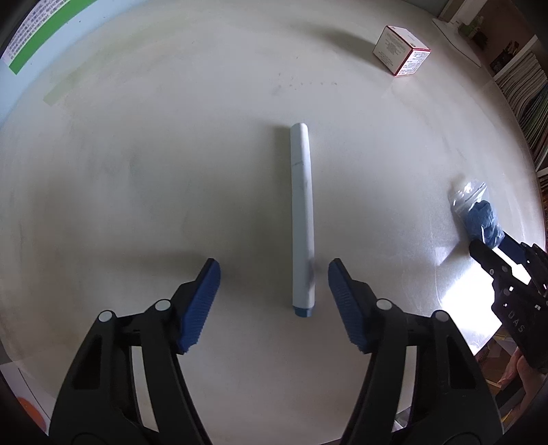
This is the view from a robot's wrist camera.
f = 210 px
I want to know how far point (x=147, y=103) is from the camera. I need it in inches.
5.5

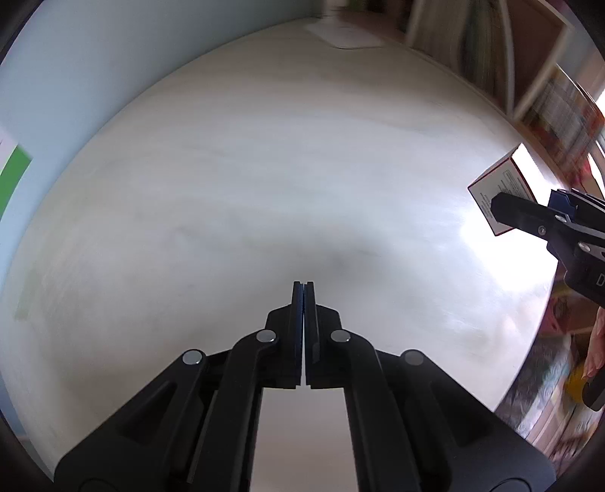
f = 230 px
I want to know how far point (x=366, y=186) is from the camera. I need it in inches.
8.4

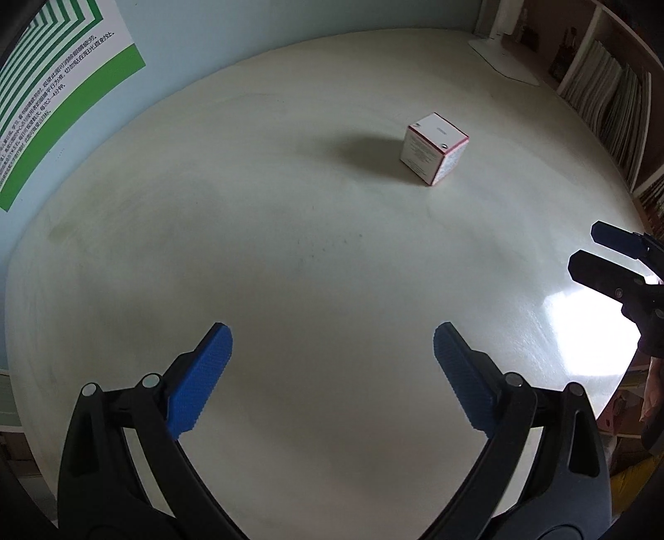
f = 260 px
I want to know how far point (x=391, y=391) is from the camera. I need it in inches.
6.4

